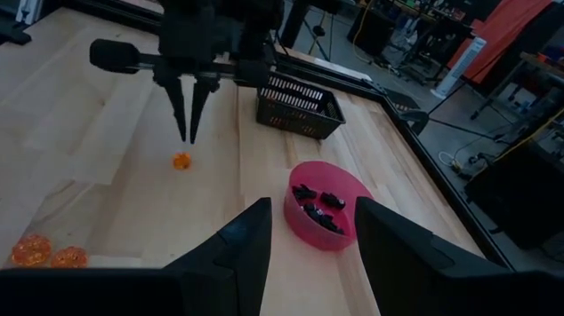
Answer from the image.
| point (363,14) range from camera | 378 centimetres |
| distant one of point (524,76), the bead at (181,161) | point (524,76) |
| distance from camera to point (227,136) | 44 centimetres |
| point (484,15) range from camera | 367 centimetres |
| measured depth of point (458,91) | 454 centimetres |
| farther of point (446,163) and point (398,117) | point (446,163) |
